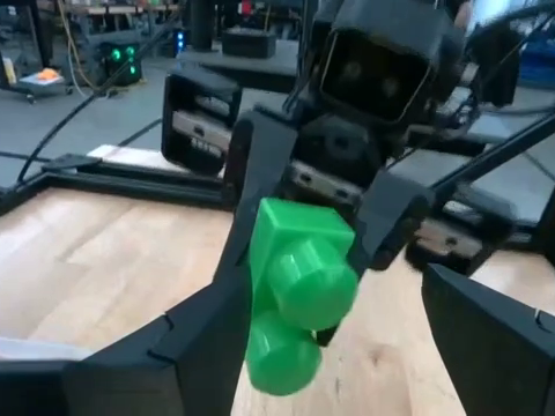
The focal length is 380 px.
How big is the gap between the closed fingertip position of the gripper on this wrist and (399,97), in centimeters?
10.3

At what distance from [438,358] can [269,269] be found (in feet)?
0.955

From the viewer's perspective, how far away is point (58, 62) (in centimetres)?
404.0

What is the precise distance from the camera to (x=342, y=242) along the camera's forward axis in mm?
124

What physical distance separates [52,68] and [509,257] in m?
4.666

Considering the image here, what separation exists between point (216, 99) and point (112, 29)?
4.943 meters

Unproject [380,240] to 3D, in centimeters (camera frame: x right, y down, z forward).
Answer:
(4.6, 1.5, 16.2)

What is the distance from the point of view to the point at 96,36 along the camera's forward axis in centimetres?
407.7

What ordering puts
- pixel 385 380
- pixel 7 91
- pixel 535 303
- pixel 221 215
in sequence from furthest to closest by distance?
pixel 7 91 > pixel 221 215 > pixel 535 303 > pixel 385 380

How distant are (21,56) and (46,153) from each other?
2003 millimetres

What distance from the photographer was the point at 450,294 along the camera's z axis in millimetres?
86

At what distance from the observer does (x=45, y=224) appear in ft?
1.571

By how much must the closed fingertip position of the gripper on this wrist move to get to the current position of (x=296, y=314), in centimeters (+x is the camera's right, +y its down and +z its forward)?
(-1.1, 1.2, 0.4)

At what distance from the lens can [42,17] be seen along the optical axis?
3852 millimetres

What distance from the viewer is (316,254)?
113 millimetres

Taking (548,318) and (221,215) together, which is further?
(221,215)

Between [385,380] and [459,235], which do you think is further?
[385,380]

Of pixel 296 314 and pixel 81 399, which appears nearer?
pixel 81 399

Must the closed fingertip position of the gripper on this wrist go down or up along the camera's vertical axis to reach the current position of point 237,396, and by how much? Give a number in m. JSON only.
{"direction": "down", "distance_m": 0.128}

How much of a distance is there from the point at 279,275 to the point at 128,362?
6.1cm

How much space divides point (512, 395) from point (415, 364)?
296mm

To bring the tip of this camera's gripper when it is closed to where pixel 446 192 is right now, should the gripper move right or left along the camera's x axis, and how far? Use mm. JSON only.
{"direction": "right", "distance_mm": 66}

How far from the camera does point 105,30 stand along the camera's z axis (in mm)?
4280

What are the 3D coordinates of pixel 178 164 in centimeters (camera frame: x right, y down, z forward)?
(-5.6, -2.5, 21.7)

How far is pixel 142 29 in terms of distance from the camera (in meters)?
4.611

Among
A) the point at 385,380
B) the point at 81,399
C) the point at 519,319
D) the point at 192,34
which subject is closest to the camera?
the point at 81,399

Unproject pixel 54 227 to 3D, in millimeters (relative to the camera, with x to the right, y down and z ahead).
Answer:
(-274, 24, 475)
